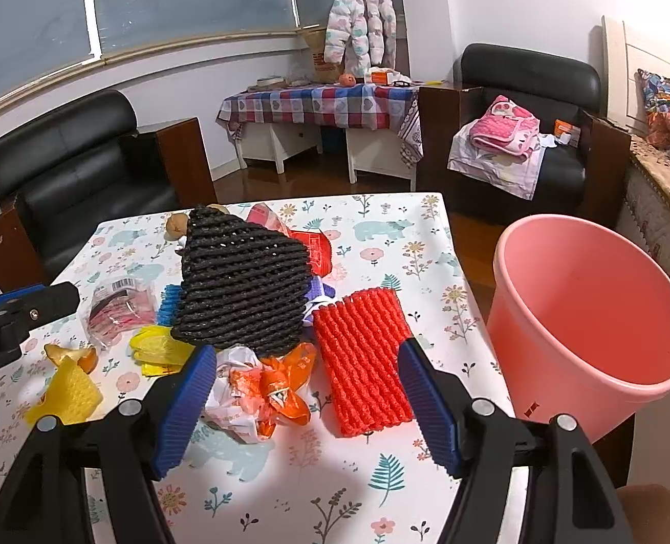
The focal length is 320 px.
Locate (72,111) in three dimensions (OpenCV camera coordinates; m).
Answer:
(-1.175, -0.733, 0.917)

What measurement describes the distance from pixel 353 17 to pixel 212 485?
179.0 centimetres

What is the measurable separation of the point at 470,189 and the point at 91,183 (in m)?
1.62

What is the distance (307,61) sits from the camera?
6.316ft

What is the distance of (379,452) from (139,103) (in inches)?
73.36

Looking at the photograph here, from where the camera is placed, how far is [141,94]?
127.5 centimetres

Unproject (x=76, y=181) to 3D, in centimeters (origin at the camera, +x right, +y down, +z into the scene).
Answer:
(-108.3, -37.9, 95.6)

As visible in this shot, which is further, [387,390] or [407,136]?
[407,136]

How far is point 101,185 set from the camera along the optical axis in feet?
3.45

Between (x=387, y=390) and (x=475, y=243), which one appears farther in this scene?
(x=475, y=243)

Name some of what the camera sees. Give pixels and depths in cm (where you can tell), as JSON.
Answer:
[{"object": "pink bucket", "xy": [587, 319]}, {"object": "red foam net", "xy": [364, 358]}, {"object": "black foam net", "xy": [239, 283]}, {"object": "orange-white wrapper", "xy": [270, 385], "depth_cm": 15.7}, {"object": "orange peel", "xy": [70, 354], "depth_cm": 19.1}]

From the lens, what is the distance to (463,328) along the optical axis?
0.712 ft

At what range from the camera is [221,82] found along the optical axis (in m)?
1.67

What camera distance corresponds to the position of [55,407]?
5.71 inches

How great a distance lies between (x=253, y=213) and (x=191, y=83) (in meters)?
1.78

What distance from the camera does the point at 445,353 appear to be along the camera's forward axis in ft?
0.68

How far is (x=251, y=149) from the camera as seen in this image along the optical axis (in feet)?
6.30

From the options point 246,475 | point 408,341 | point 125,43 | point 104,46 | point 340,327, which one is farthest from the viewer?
point 125,43
